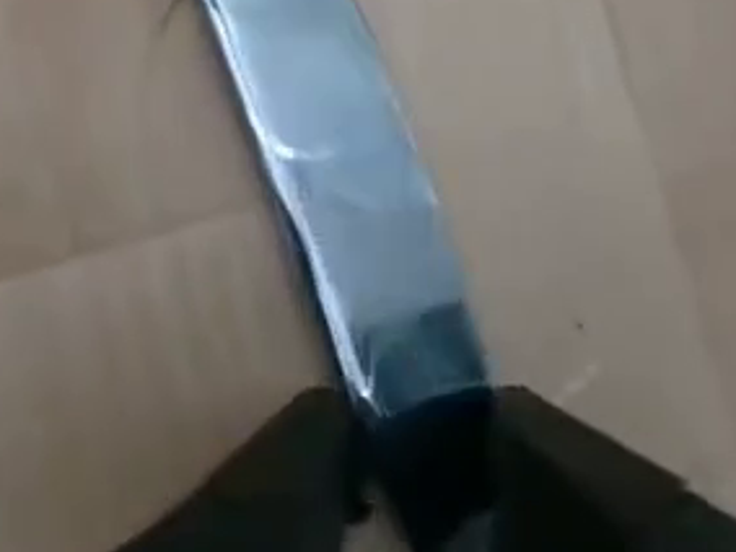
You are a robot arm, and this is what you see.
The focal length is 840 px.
Query: please estimate depth for the surface at [102, 198]
Result: Depth: 87 mm.
Query: From where this photo was taken, how far away is the blade at [312, 84]?
Result: The camera is 90 mm from the blade at [312, 84].
Query: What is the depth value of the surface at [335, 449]?
Result: It's 84 mm away.
Query: Taking depth into account, what's the distance between the surface at [413, 434] and the blade at [312, 84]?
Result: That's roughly 39 mm.
Query: Camera-to-surface at [45, 263] range?
Result: I'd estimate 86 mm.
Query: Camera distance of the surface at [281, 42]?
Result: It's roughly 89 mm from the lens.
Query: how far the surface at [281, 42] from the surface at [45, 263]
Result: approx 34 mm
Query: Is the gap between the camera and the surface at [413, 434] smaller than 60 mm? Yes or no?
Result: no
